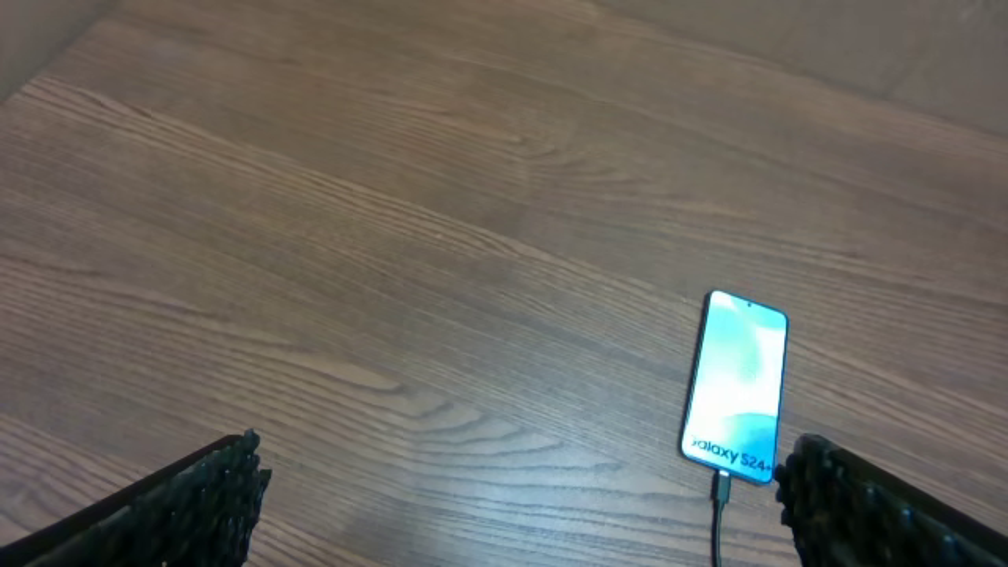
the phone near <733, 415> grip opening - 7.7 centimeters
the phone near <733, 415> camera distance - 42.2 centimeters
